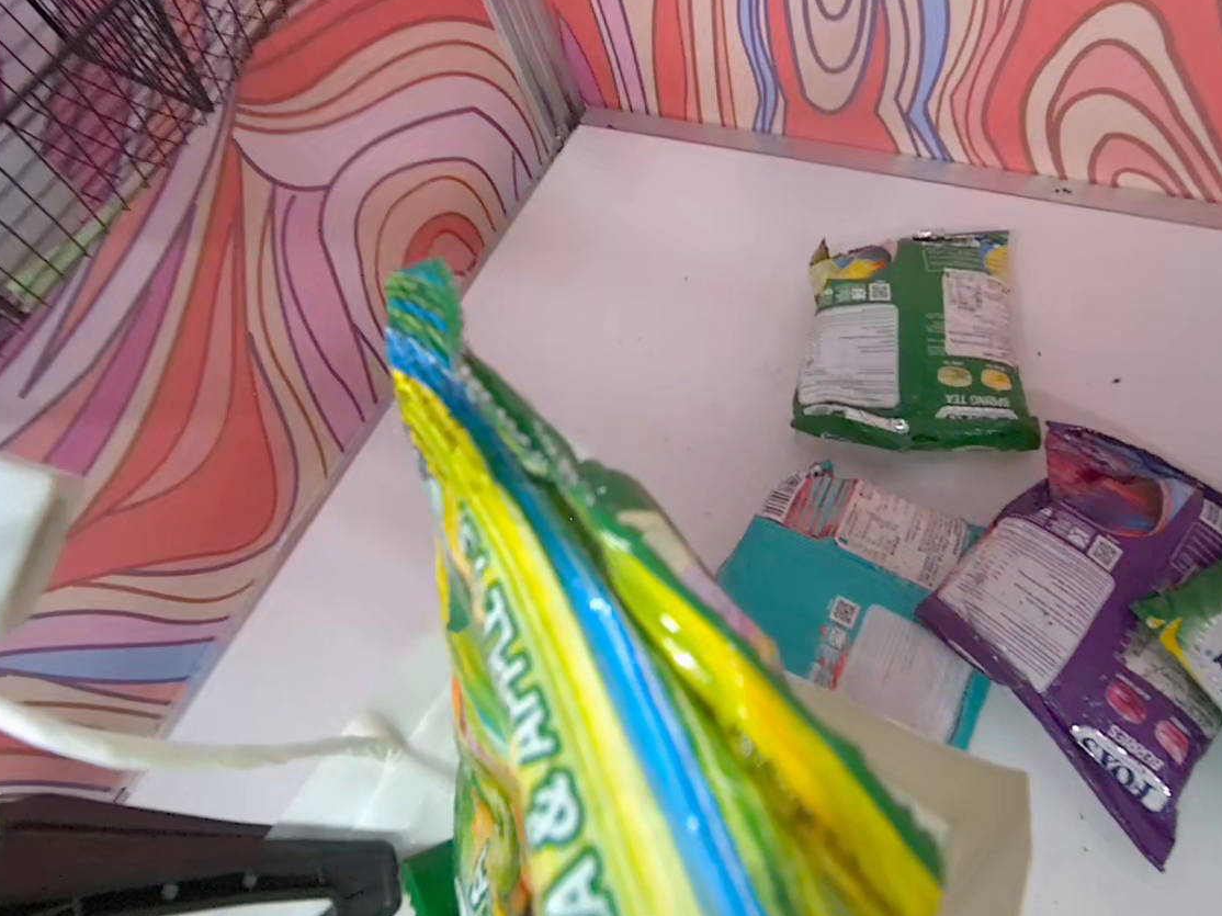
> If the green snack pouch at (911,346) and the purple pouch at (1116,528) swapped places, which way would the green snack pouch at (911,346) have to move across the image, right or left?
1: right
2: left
1
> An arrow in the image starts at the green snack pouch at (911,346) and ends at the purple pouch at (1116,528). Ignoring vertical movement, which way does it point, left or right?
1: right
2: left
1
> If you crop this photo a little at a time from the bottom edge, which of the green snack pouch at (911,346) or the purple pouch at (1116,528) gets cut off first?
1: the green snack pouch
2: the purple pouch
2
